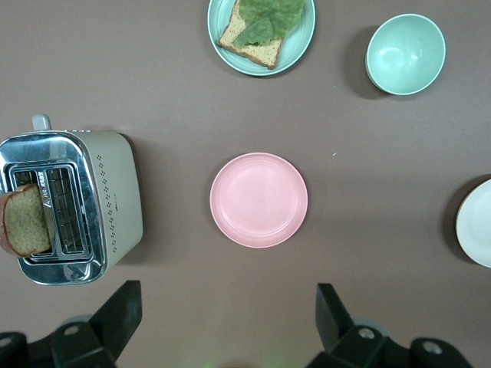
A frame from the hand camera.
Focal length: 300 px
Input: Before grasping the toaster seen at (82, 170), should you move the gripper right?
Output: no
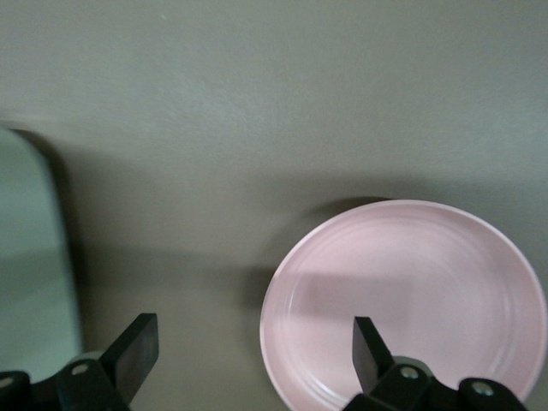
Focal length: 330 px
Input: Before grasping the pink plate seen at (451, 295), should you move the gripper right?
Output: yes
